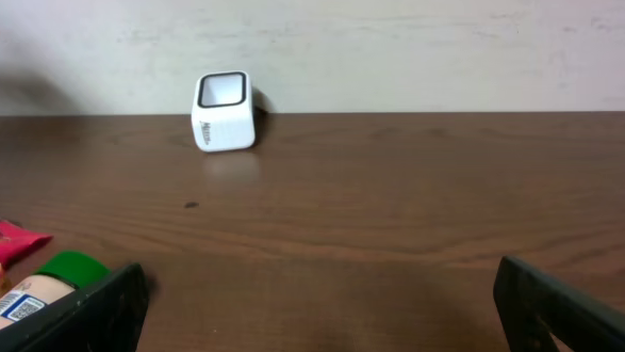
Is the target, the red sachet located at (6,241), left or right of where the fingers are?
left

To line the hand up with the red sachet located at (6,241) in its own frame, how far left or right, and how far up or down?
left by 0.314 m and down by 0.144 m

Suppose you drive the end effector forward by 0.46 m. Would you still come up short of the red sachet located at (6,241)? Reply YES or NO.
NO

